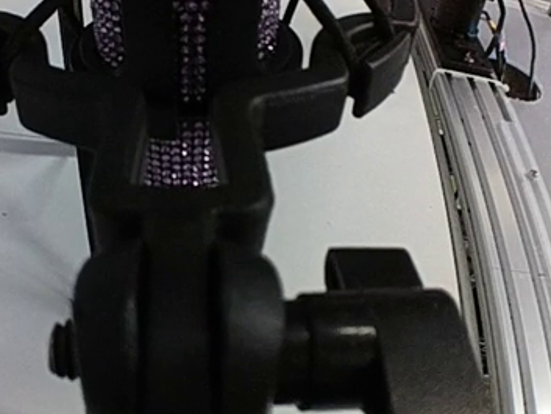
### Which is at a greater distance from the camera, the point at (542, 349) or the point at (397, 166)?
the point at (397, 166)

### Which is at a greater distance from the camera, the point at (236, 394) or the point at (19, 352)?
the point at (19, 352)

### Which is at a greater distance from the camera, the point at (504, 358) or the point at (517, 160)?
the point at (517, 160)

